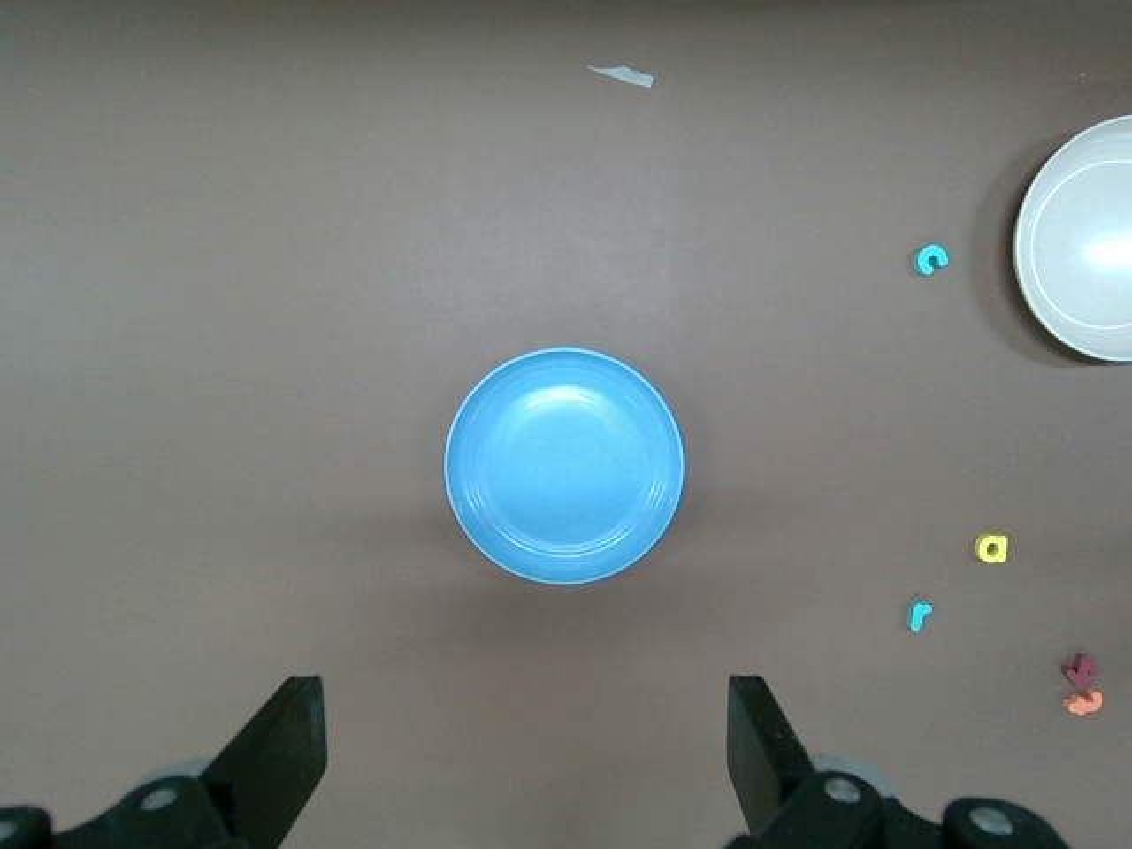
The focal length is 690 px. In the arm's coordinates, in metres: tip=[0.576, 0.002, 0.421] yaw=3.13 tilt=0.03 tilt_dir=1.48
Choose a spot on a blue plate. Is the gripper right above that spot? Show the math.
Blue plate: pixel (563, 458)
Spot straight below the gripper: (561, 445)
Error right in the image ≈ 0.001 m
Error up in the image ≈ -0.012 m
Image right, in the arm's axes = (cos(yaw), sin(yaw)) = (cos(3.13), sin(3.13)) = (-1.000, 0.012)
Image up, in the arm's axes = (-sin(yaw), cos(yaw)) = (-0.012, -1.000)
Move = error right * image right + error up * image up = 0.001 * (-1.000, 0.012) + (-0.012) * (-0.012, -1.000) = (-0.001, 0.012) m
New position = tip + move = (0.576, 0.002) + (-0.001, 0.012) = (0.575, 0.014) m
Length of the move = sqrt((-0.001)^2 + 0.012^2) = 0.012 m
Lined up (within 0.02 m)? 0.012 < 0.02, so yes
